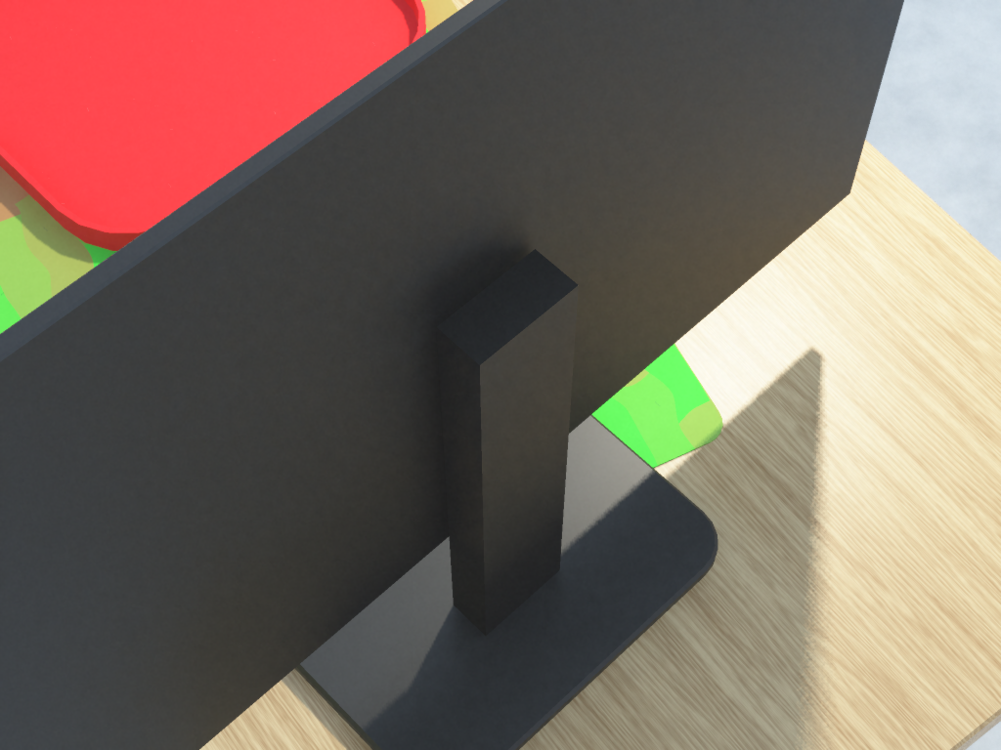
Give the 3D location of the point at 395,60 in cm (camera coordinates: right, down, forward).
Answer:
(-3.4, -10.1, 55.3)

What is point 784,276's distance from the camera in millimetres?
1038

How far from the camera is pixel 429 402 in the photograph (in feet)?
2.392

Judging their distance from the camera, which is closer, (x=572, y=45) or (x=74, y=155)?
(x=572, y=45)

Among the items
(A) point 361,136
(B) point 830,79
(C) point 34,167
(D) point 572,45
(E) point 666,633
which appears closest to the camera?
(A) point 361,136

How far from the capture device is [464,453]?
75.1 centimetres

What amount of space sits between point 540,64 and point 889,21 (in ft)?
0.945

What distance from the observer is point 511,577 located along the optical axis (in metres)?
0.873

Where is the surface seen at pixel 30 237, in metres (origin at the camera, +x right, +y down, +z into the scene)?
(-0.288, -0.084, 1.052)

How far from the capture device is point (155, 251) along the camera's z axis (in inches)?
20.29

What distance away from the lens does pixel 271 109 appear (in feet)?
3.613

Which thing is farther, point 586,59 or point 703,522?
point 703,522

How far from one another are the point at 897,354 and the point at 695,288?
0.191 m

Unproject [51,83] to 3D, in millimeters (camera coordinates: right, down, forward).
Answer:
(-291, -189, 1113)

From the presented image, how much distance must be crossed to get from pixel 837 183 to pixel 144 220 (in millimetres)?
420

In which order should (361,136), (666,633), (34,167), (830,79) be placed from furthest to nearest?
(34,167)
(666,633)
(830,79)
(361,136)

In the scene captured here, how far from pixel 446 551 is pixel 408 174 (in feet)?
1.228

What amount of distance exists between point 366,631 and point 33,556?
1.142ft

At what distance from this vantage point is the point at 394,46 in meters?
1.129

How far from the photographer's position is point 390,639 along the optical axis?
0.903 metres

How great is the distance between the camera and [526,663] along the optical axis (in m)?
0.896

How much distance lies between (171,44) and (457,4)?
0.630 feet

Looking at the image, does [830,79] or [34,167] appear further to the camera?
[34,167]
